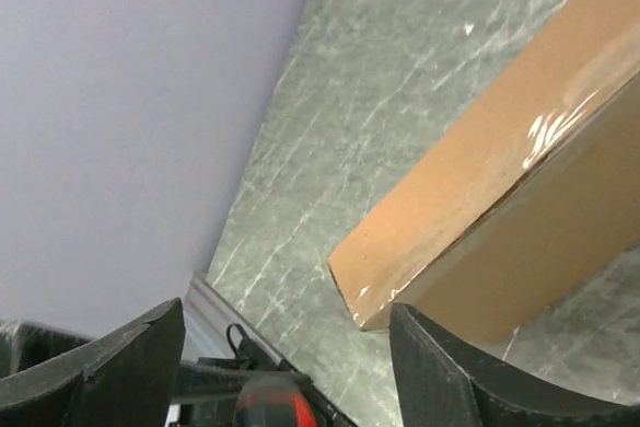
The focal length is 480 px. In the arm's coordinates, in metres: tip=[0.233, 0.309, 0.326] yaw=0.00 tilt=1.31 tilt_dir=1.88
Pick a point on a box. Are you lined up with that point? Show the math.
Box: at (615, 122)
Spot straight below the gripper: (620, 361)
Error right in the image ≈ 0.064 m
Error up in the image ≈ 0.100 m
Image right, in the arm's axes = (cos(yaw), sin(yaw)) = (cos(0.00), sin(0.00)) = (1.000, 0.000)
Image up, in the arm's axes = (-sin(yaw), cos(yaw)) = (0.000, 1.000)
Move = error right × image right + error up × image up = 0.064 × (1.000, 0.000) + 0.100 × (0.000, 1.000) = (0.064, 0.100) m
Target = tip + move = (0.233, 0.309) + (0.064, 0.100) = (0.297, 0.409) m
Length of the move = √(0.064² + 0.100²) = 0.119 m
Lined up (within 0.02 m)? 0.119 ≥ 0.02, so no
